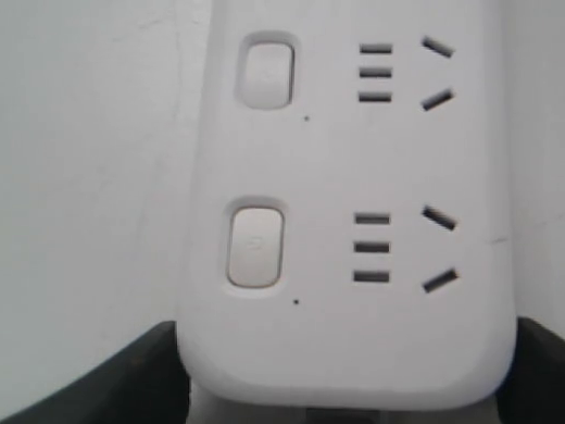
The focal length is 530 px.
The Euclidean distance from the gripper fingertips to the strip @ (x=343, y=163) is 4.9cm.
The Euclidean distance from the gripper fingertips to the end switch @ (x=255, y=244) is 4.0cm.
